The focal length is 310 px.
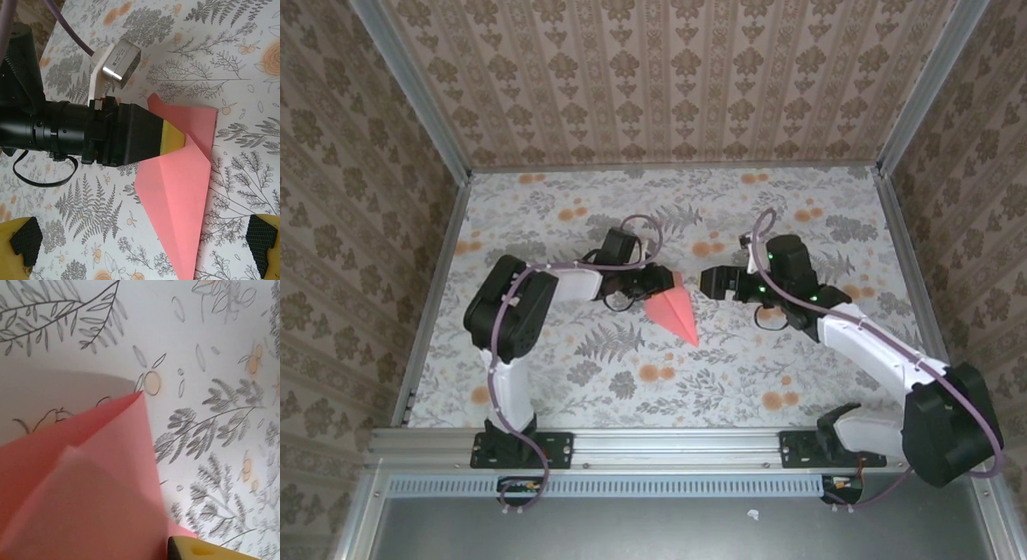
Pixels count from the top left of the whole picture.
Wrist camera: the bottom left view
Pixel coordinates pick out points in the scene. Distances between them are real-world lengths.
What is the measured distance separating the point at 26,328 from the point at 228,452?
4.81 inches

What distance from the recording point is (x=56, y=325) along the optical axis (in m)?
0.087

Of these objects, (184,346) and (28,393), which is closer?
(28,393)

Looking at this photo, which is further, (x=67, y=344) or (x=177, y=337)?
(x=177, y=337)

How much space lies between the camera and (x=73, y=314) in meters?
0.091

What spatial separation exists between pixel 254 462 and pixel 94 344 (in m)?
0.138

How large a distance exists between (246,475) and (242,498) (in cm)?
1.4

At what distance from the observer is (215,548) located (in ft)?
0.252

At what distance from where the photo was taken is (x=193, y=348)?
0.136 meters

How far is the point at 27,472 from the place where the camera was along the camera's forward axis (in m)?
0.081

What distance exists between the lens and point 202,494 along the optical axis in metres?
0.148

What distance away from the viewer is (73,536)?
0.208ft

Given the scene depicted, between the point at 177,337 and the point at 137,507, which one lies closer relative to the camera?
the point at 137,507

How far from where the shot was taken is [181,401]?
0.430 feet

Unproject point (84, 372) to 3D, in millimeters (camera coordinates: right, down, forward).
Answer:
(-17, -14, 94)

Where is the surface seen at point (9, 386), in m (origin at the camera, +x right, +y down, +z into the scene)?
(-0.033, -0.008, 0.078)

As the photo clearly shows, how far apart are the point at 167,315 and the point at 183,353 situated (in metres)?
0.017

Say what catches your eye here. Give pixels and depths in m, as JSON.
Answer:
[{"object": "paper", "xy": [86, 539], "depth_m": 0.066}]
